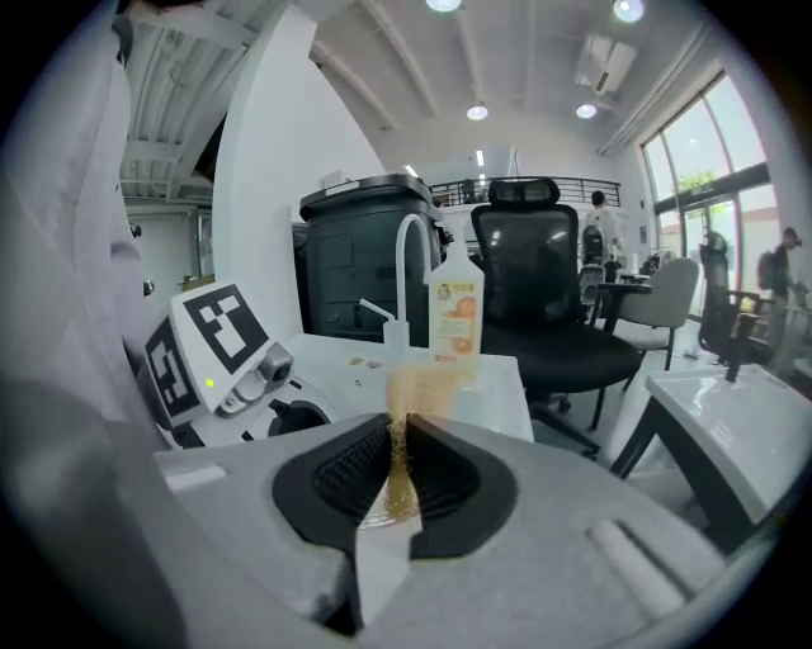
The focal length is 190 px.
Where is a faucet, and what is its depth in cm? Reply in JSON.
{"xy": [396, 330], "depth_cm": 40.0}
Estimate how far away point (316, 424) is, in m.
0.158
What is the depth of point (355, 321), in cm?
71.9
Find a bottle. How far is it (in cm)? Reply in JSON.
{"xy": [458, 283], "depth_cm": 31.7}
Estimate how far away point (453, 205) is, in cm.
549.0
